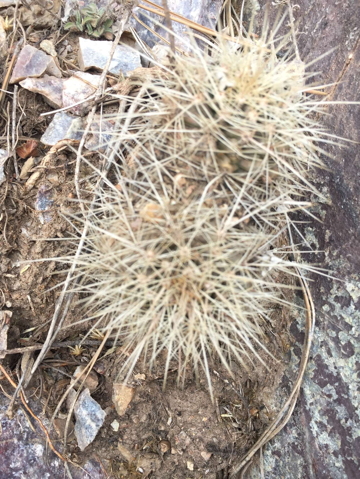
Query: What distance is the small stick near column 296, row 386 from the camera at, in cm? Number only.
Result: 23.9
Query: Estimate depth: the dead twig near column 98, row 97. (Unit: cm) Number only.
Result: 23.8
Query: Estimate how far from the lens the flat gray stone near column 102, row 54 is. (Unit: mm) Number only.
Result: 252
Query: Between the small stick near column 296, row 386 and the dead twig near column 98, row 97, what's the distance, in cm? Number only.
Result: 15.7
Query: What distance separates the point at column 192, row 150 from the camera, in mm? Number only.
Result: 188
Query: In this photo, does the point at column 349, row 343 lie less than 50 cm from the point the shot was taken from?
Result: yes
